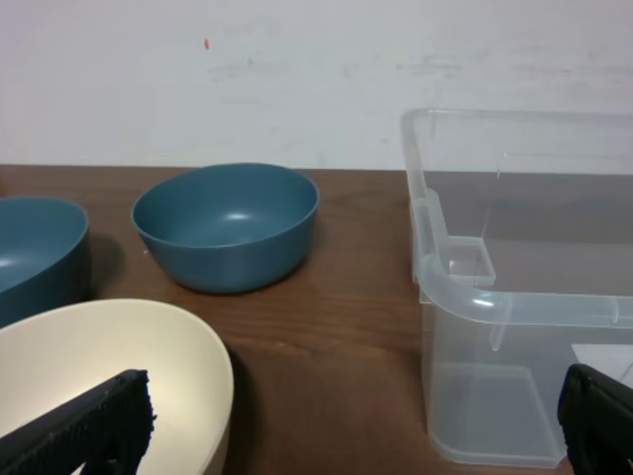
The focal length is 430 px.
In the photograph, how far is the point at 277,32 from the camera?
1.731 feet

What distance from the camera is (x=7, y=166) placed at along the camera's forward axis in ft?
2.144

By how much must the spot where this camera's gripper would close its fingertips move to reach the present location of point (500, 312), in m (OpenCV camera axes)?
(0.066, -0.005, 0.068)

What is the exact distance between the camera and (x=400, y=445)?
0.830ft

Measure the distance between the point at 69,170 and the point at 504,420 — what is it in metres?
0.642

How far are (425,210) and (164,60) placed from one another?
1.555ft

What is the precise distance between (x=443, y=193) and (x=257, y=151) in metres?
0.300

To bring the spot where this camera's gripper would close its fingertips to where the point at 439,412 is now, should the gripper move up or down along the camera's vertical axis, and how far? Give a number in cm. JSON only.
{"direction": "down", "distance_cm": 6.0}

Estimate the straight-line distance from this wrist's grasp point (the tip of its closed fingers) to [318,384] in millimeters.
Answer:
211

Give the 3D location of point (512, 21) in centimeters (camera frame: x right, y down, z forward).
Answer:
(23.2, -25.6, 48.9)

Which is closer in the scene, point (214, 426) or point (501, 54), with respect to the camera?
point (214, 426)

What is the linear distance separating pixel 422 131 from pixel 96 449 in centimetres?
35.2

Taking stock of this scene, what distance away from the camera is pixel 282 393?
0.951 ft

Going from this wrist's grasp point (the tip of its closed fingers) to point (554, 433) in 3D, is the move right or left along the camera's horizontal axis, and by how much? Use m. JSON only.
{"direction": "right", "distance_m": 0.042}

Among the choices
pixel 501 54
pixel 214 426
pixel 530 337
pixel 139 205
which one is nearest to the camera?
pixel 530 337

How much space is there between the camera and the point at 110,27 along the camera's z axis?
550 mm

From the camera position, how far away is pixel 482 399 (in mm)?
205

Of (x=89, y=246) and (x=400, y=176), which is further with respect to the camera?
(x=400, y=176)

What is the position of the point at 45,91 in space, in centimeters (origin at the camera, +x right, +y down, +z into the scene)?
(-36.6, -19.7, 60.3)

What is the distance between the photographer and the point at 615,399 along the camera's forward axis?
0.225 feet

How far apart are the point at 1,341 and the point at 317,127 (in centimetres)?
42.7

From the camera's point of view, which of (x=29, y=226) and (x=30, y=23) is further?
(x=30, y=23)

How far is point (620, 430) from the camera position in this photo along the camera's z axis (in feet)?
0.207

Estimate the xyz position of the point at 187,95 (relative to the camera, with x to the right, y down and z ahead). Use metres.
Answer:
(-0.170, -0.189, 0.583)

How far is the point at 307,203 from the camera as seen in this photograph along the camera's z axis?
41.7 cm

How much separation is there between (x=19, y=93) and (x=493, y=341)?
688mm

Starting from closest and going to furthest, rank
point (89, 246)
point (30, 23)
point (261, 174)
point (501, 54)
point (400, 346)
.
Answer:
point (400, 346), point (89, 246), point (261, 174), point (501, 54), point (30, 23)
